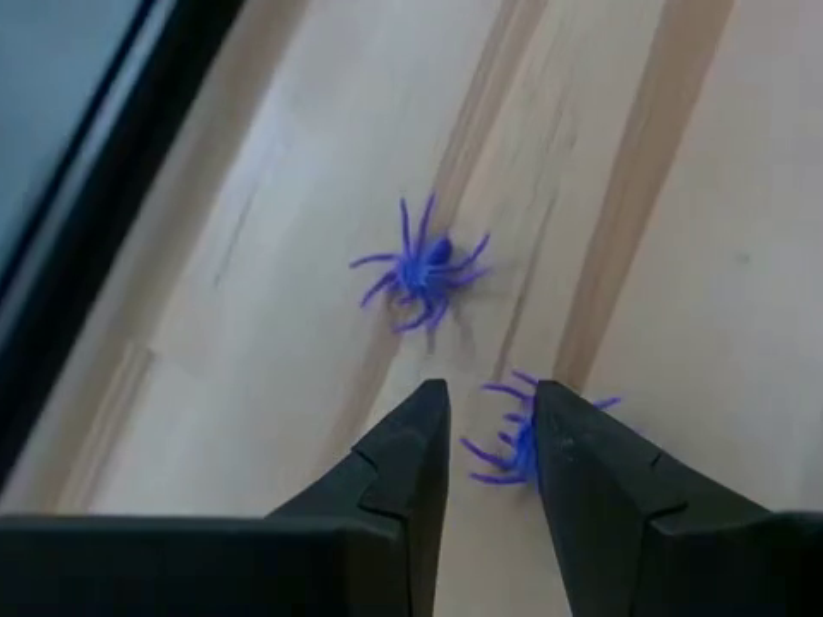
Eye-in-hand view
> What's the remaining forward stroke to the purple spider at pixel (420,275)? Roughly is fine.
3 cm
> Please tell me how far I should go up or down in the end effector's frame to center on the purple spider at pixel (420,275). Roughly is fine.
2 cm up
